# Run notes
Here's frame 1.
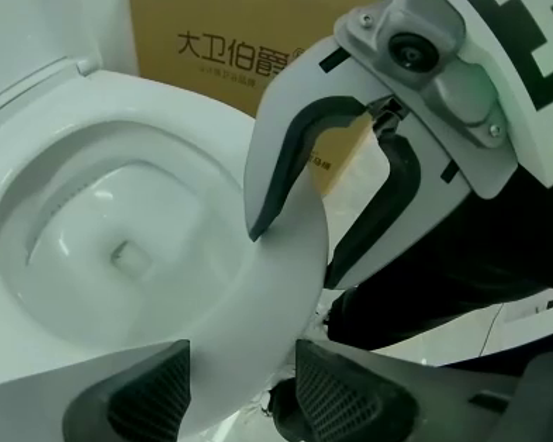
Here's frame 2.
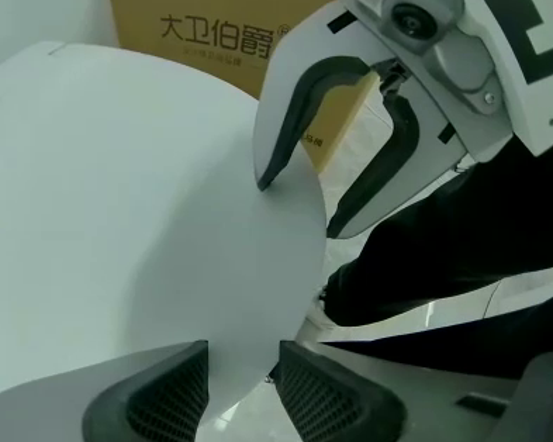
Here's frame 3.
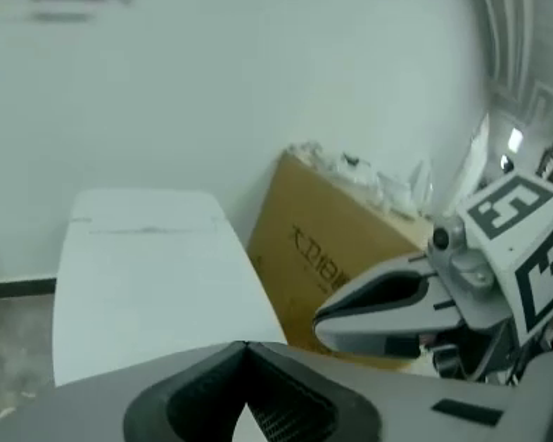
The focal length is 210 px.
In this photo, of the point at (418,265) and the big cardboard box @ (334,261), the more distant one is the big cardboard box @ (334,261).
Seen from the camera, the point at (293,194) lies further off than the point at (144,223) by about 39.2cm.
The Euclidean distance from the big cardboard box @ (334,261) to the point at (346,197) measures 20.6cm.
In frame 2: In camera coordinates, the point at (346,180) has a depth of 89.5cm.
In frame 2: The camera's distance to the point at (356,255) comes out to 73.2cm.
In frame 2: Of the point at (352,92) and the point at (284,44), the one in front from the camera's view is the point at (284,44).
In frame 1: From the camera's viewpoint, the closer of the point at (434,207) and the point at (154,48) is the point at (434,207).
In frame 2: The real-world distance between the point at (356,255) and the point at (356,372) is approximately 72.4cm.
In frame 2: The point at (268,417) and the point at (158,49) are 116.2cm apart.
